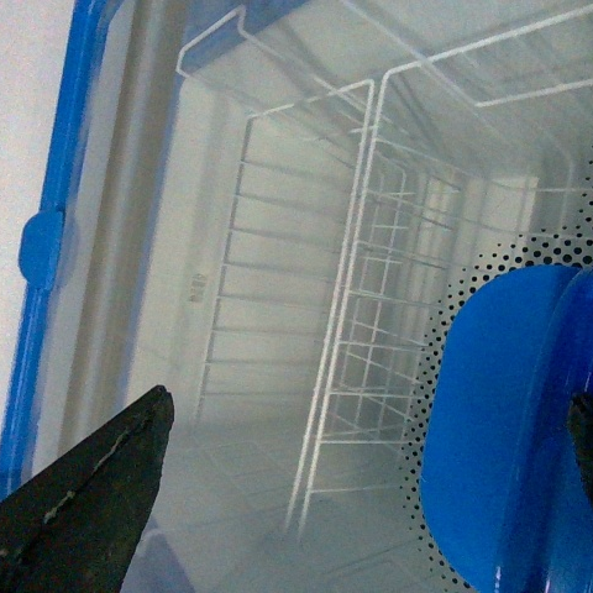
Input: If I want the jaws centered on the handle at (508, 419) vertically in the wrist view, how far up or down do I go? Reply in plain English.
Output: In the gripper's frame, the handle at (508, 419) sits relative to its pointing line, up or down, at 0.8cm down.
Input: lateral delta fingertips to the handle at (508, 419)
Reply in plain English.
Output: Measured sideways from the fingers, the position of the handle at (508, 419) is 3.2cm right.
